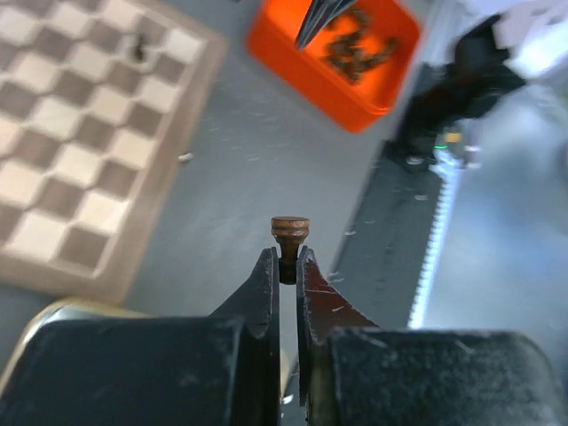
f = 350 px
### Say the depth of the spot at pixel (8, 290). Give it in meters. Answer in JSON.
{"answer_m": 0.257}

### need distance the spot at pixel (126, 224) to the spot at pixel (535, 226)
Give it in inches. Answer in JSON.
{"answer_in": 23.8}

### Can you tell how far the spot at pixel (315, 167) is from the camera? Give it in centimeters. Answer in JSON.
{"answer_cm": 40.8}

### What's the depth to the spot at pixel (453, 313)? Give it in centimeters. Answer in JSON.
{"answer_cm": 43.7}

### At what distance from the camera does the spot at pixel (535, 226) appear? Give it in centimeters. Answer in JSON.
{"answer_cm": 56.1}

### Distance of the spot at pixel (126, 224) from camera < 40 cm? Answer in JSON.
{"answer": true}

